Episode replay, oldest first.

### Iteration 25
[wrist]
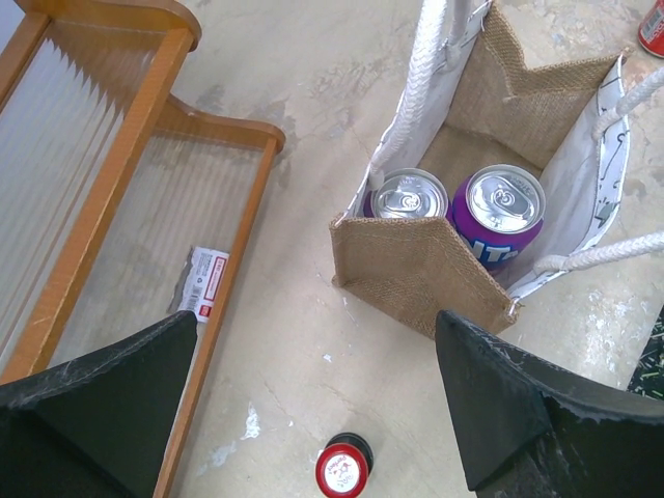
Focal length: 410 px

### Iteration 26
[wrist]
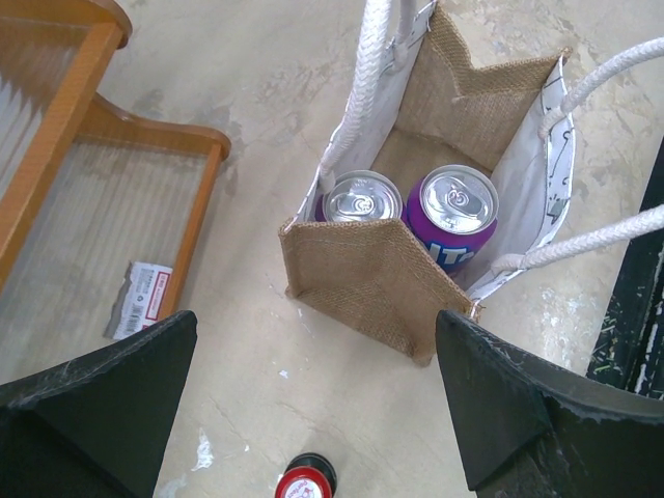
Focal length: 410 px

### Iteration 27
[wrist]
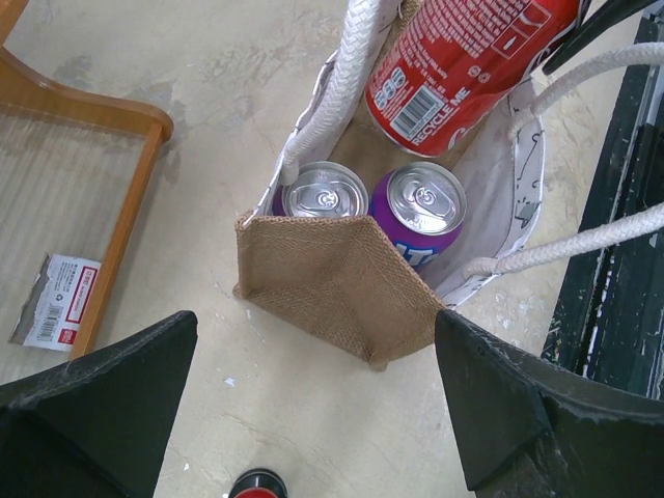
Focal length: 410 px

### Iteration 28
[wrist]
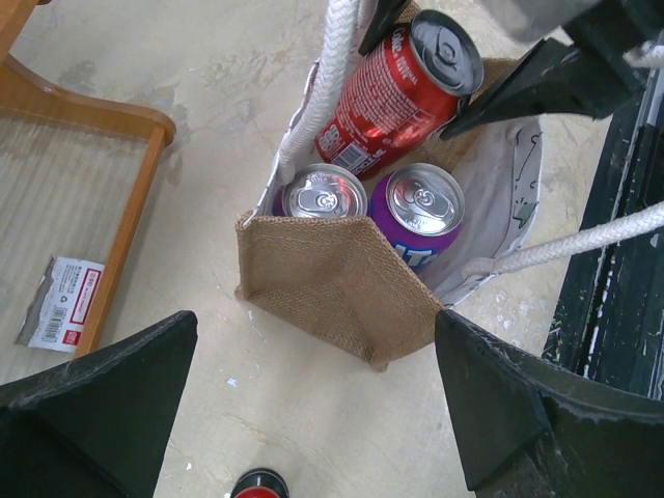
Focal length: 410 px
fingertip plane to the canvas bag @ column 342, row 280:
85 mm.
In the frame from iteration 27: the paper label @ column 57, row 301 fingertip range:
244 mm.
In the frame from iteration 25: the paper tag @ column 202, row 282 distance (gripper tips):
259 mm.
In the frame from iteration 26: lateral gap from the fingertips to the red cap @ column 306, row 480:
Left by 11 mm.
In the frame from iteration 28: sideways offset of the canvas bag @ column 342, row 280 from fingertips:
Right by 13 mm.
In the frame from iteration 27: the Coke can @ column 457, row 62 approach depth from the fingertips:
112 mm.
